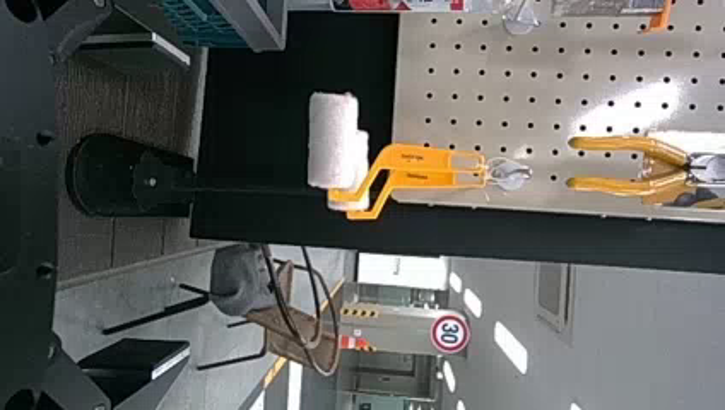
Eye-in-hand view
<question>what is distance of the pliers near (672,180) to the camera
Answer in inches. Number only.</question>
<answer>12.7</answer>
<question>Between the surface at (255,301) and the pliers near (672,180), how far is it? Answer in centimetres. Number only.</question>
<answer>121.9</answer>
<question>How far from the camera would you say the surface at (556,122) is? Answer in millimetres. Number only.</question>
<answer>418</answer>
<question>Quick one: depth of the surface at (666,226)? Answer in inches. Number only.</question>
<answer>17.1</answer>
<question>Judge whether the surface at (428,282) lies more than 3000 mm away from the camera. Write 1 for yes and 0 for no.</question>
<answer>1</answer>
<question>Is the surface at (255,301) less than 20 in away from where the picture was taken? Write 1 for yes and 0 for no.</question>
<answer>0</answer>
